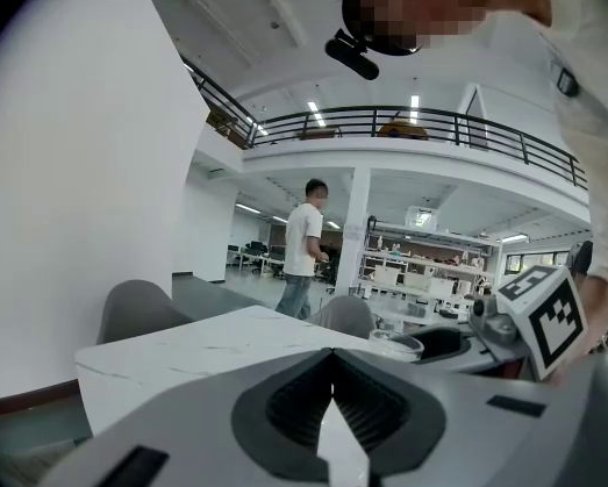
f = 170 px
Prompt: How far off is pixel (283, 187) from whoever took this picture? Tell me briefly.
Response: Close to 4.57 metres.

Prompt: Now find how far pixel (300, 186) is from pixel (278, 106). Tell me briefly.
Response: Somewhere around 3.33 metres.

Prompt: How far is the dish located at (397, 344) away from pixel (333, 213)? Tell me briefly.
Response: Just about 4.95 metres.

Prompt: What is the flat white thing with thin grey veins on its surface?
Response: A marble-patterned table.

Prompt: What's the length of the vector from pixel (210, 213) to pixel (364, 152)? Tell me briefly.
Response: Roughly 3.89 metres in a straight line.

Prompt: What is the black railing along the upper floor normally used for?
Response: It is used to keep people from falling off the edge of the upper floor.

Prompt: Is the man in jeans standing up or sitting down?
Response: He is upright, on his feet.

